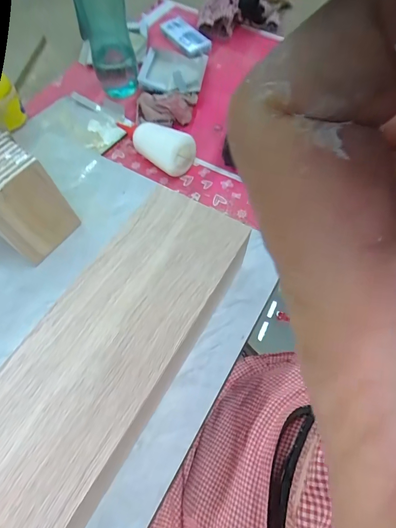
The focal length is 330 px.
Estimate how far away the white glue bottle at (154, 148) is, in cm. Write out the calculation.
Edge pixels: (117, 122), (188, 171)
Real size: about 13.9 cm
Apparent size = sqrt((188 - 117)^2 + (171 - 122)^2) = 86 px
Depth = focal length * real size / apparent size = 330 * 13.9 / 86 = 53.3 cm
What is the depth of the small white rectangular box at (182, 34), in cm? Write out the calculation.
Edge pixels: (164, 21), (206, 54)
Real size: about 11.6 cm
Apparent size = sqrt((206 - 164)^2 + (54 - 21)^2) = 53 px
Depth = focal length * real size / apparent size = 330 * 11.6 / 53 = 72.2 cm
